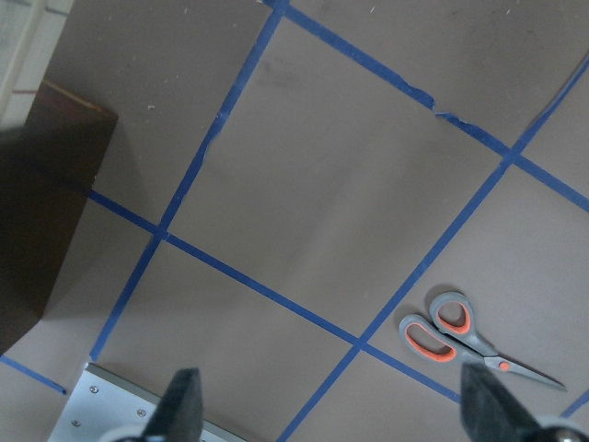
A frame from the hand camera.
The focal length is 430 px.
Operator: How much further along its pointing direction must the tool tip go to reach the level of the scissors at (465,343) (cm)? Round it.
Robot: Close to 27 cm.
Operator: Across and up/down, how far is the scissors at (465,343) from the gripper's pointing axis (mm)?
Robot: Shift 160 mm right and 96 mm down.
